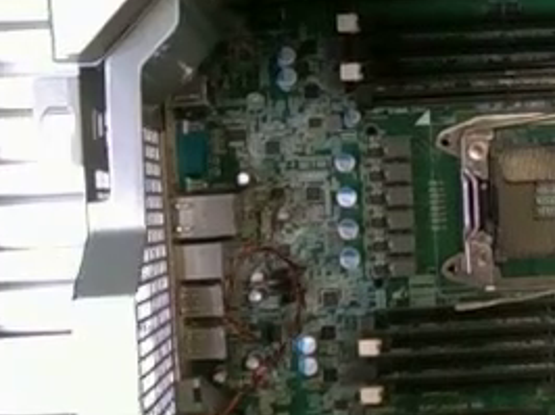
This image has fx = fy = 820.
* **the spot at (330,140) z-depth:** 36 cm.
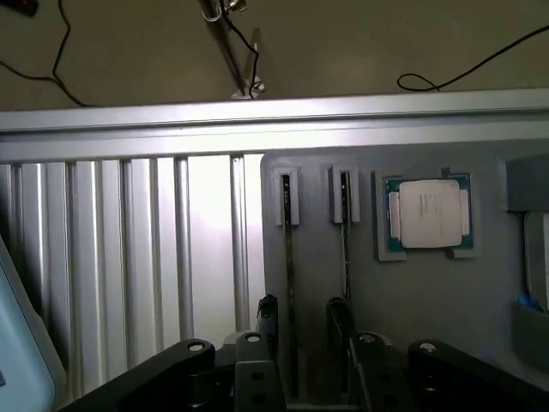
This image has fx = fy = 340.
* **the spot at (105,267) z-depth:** 24 cm.
